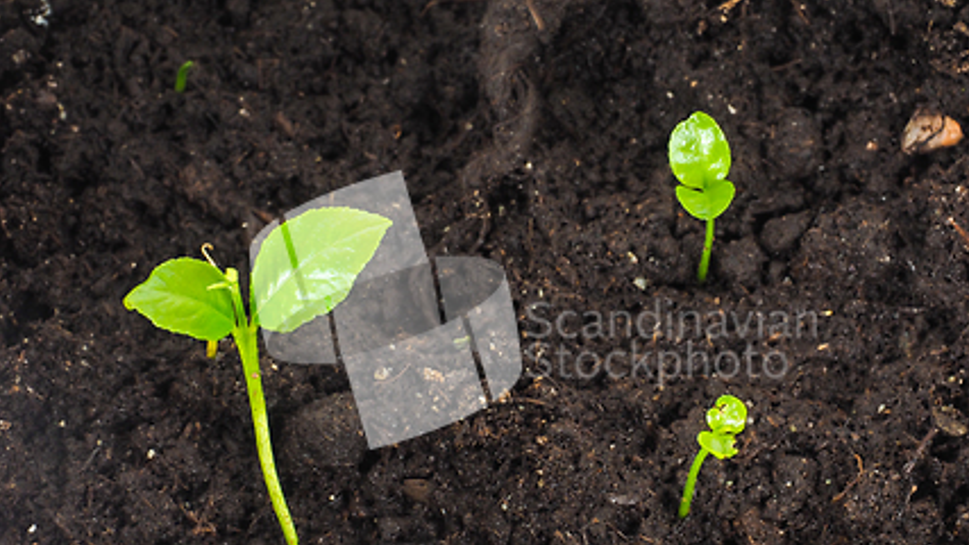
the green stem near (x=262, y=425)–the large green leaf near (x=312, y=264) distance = 30 millimeters
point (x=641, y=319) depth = 247 millimeters
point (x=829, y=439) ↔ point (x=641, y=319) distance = 42 millimeters
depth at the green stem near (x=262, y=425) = 213 millimeters
